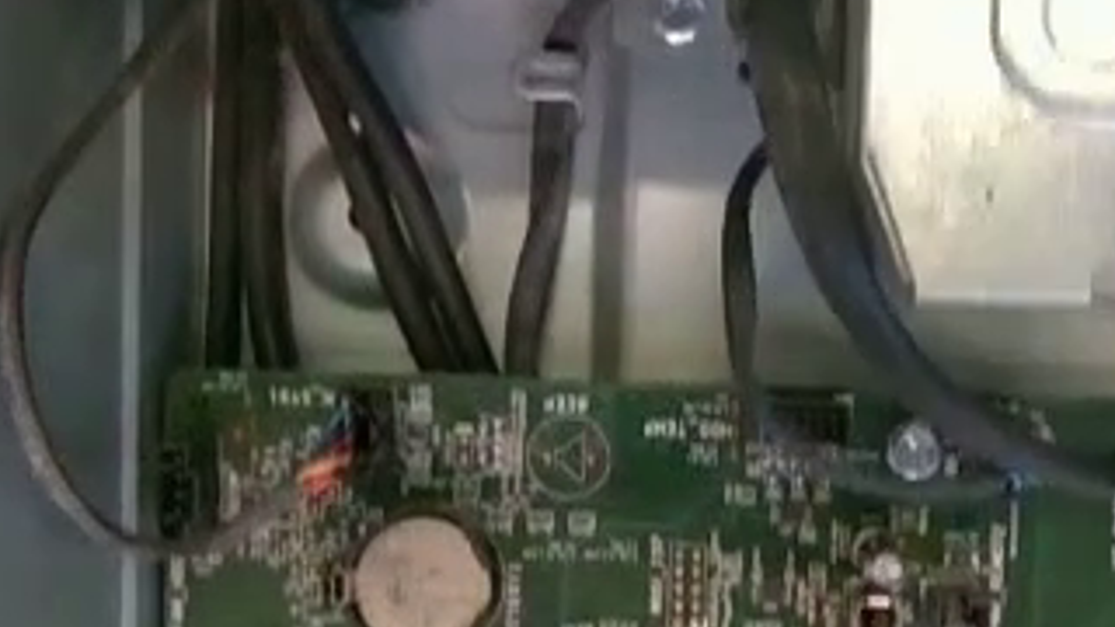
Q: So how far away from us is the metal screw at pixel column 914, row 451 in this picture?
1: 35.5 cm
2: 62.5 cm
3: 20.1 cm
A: 3
